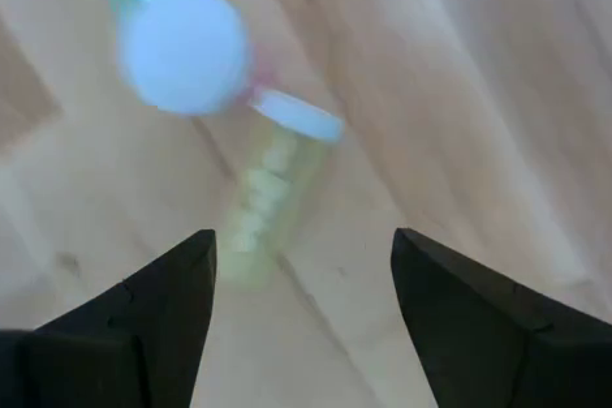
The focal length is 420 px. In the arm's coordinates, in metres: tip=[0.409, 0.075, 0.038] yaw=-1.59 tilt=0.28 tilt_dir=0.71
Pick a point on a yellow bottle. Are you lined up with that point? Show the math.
Yellow bottle: at (264, 193)
Where the gripper would land: (317, 208)
Gap right in the picture ≈ -0.019 m
Gap up in the picture ≈ 0.005 m
Picture right, in the arm's axes = (cos(yaw), sin(yaw)) = (cos(-1.59), sin(-1.59)) = (-0.019, -1.000)
Picture up, in the arm's axes = (-sin(yaw), cos(yaw)) = (1.000, -0.019)
Move = gap right * picture right + gap up * picture up = -0.019 * (-0.019, -1.000) + 0.005 * (1.000, -0.019) = (0.005, 0.019) m
Goal = tip + move = (0.409, 0.075) + (0.005, 0.019) = (0.414, 0.094) m
Length of the move = sqrt(0.005^2 + 0.019^2) = 0.01965 m
Lined up (within 0.02 m)? 0.01965 < 0.02, so yes
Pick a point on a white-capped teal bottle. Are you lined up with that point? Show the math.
White-capped teal bottle: at (181, 44)
Where the gripper would land: (317, 208)
Gap right in the picture ≈ -0.024 m
Gap up in the picture ≈ 0.048 m
Picture right, in the arm's axes = (cos(yaw), sin(yaw)) = (cos(-1.59), sin(-1.59)) = (-0.019, -1.000)
Picture up, in the arm's axes = (-sin(yaw), cos(yaw)) = (1.000, -0.019)
Move = gap right * picture right + gap up * picture up = -0.024 * (-0.019, -1.000) + 0.048 * (1.000, -0.019) = (0.048, 0.023) m
Goal = tip + move = (0.409, 0.075) + (0.048, 0.023) = (0.457, 0.098) m
Length of the move = sqrt(0.048^2 + 0.023^2) = 0.053 m
Lined up (within 0.02 m)? 0.053 >= 0.02, so no
